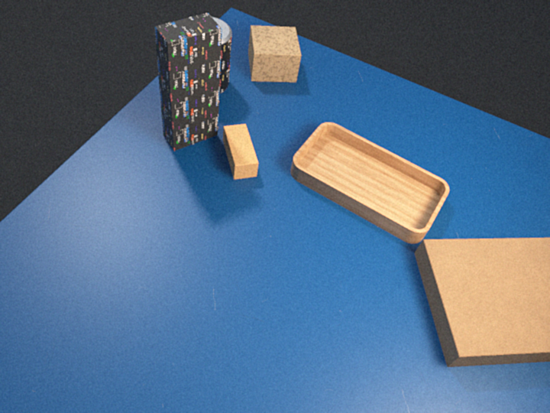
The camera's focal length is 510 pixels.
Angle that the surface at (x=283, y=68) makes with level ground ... 90°
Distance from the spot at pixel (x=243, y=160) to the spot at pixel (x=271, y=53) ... 23 cm
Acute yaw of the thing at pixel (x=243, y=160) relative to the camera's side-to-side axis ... 75°
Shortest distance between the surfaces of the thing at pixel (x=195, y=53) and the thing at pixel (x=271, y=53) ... 13 cm
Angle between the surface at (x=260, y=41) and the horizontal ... 0°
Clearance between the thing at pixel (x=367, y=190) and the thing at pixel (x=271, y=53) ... 13 cm
